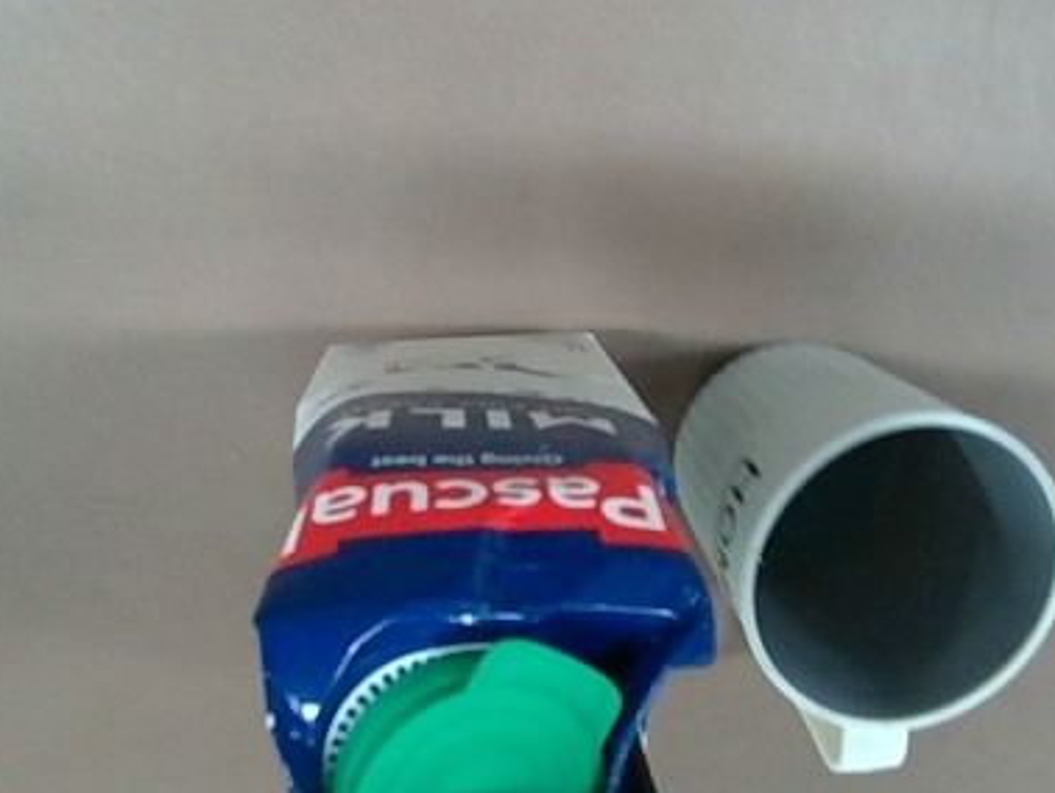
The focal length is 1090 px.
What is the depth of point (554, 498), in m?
0.143
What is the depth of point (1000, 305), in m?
0.342
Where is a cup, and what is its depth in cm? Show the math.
Location: (900, 593)
Endpoints: (754, 350), (989, 693)
Apparent span = sqrt((989 - 754)^2 + (693 - 350)^2) = 416 px
Physical span ≈ 11.5 cm
Distance = focal length * physical span / apparent span = 1090 * 11.5 / 416 = 30.1 cm
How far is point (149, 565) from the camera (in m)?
0.336
